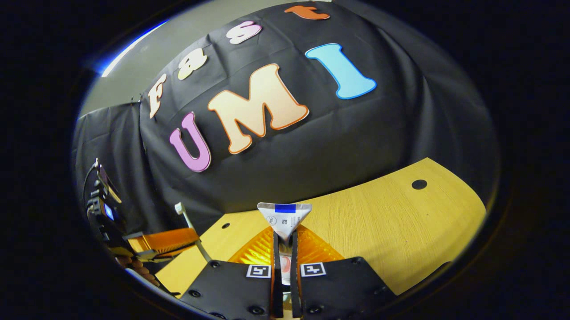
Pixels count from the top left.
the spot at (193, 132)-the spot at (388, 77) closer to camera: spot at (388, 77)
the spot at (193, 254) range from camera (centimeters): 32
direct distance the spot at (401, 113)–the spot at (319, 143) (centimeters): 37
which nearer the spot at (401, 113) vs the spot at (347, 224): spot at (347, 224)
Distance (the spot at (193, 254), the spot at (347, 224)) (centimeters): 52
the spot at (291, 177) z-depth (centimeters): 56
